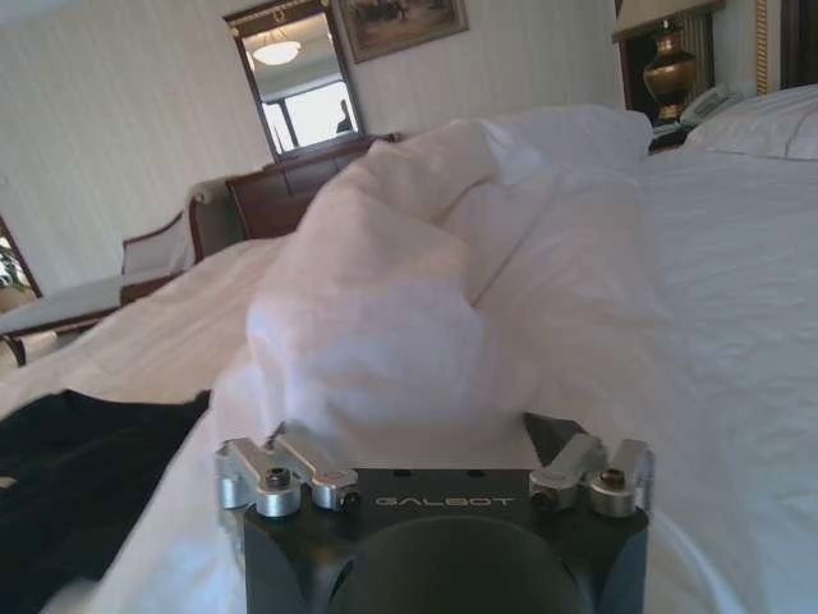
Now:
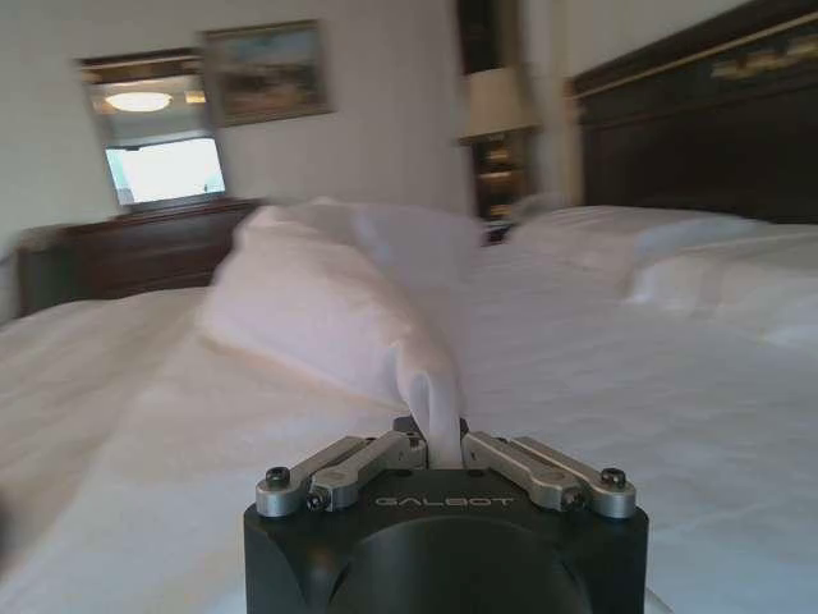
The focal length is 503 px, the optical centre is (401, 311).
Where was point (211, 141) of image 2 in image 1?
[343, 84]
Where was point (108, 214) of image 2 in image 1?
[261, 164]
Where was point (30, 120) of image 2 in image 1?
[189, 83]
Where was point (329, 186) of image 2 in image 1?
[465, 112]
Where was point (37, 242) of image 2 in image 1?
[203, 195]
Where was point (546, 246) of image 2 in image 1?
[742, 141]
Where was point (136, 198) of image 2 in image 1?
[282, 146]
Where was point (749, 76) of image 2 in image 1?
out of view
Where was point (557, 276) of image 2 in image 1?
[765, 172]
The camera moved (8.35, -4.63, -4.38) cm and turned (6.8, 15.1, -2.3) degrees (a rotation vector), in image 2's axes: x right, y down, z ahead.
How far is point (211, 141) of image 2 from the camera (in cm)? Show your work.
Same point in image 1: (343, 84)
Lens distortion: small
Without the rotation = (343, 84) rotated by (-6.8, -15.1, 2.3) degrees = (216, 136)
Parallax in x = 216 - 211 = 5 px, too small to triangulate
Estimated depth ≈ 343.4 cm
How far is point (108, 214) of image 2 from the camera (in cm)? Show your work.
Same point in image 1: (261, 164)
Lens distortion: small
Without the rotation = (261, 164) rotated by (-6.8, -15.1, 2.3) degrees = (115, 205)
Parallax in y = 205 - 214 = -9 px, too small to triangulate
Estimated depth ≈ 344.8 cm
